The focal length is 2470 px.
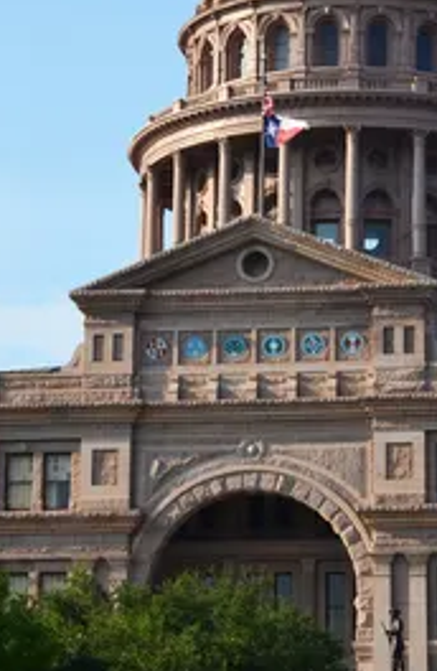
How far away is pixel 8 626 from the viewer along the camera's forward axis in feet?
238

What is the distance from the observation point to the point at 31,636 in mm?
73372

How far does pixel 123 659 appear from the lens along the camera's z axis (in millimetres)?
77660

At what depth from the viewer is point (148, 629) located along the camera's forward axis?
80.4 metres

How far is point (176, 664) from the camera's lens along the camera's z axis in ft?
256

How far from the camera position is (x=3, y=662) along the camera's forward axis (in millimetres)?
70895

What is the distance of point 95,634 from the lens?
262 ft
